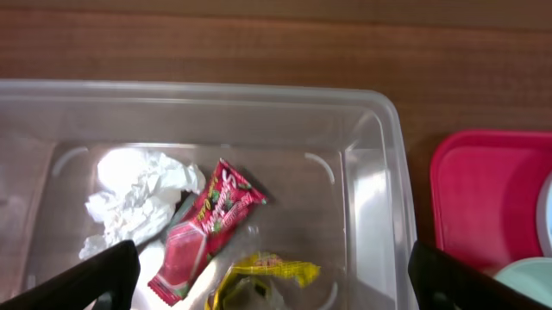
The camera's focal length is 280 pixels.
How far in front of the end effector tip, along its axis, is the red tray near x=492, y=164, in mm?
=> In the pointing direction, the distance still to close between the jaws and the red tray near x=492, y=164 is 172 millimetres.
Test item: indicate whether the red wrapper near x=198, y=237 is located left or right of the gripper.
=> To center on the red wrapper near x=198, y=237, the arm must translate left.
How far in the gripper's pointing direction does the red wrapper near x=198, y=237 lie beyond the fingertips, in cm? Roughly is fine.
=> For the fingertips to be even with the red wrapper near x=198, y=237, the arm must advance 10 centimetres.
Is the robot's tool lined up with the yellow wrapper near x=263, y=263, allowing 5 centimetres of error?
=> No
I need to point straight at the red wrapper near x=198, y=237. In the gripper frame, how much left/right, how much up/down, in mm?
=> The sideways and vertical offset from the gripper's axis to the red wrapper near x=198, y=237 is 62 millimetres to the left and 86 millimetres down.
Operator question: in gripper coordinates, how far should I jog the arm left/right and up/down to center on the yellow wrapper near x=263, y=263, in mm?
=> To center the yellow wrapper near x=263, y=263 on the tool axis, the gripper moves 9 millimetres to the left and 86 millimetres down.
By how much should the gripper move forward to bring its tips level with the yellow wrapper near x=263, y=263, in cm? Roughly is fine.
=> The forward distance from the fingertips along the approach axis to the yellow wrapper near x=263, y=263 is 8 centimetres.
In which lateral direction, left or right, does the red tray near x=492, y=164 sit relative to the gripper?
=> In the photo, the red tray near x=492, y=164 is found to the right of the gripper.
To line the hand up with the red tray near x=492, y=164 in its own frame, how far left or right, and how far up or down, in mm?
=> In the gripper's own frame, pointing the fingers straight at the red tray near x=492, y=164 calls for a shift of 213 millimetres to the right and 56 millimetres down.
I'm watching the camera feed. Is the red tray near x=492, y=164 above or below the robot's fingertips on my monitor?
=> The red tray near x=492, y=164 appears above the robot's fingertips in the 2D image.
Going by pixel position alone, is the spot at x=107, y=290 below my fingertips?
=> Yes.
